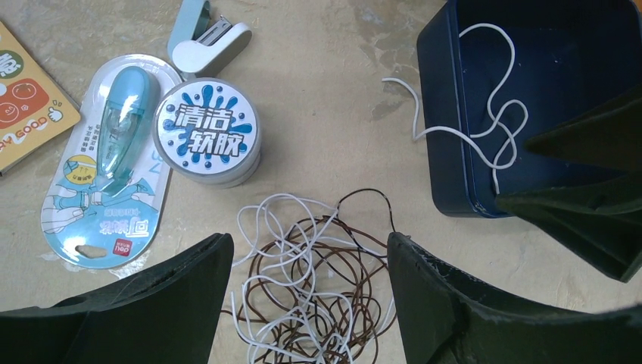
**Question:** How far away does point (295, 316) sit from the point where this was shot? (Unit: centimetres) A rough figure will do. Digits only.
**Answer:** 26

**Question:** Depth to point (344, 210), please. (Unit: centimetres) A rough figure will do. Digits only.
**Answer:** 28

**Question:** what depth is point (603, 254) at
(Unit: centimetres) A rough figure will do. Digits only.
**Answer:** 18

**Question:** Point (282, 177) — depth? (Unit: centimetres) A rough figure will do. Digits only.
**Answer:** 27

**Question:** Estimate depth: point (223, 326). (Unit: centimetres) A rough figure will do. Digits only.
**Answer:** 26

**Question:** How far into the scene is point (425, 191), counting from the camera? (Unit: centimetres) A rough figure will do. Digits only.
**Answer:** 30

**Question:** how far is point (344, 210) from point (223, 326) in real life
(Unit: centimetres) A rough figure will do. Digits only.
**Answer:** 13

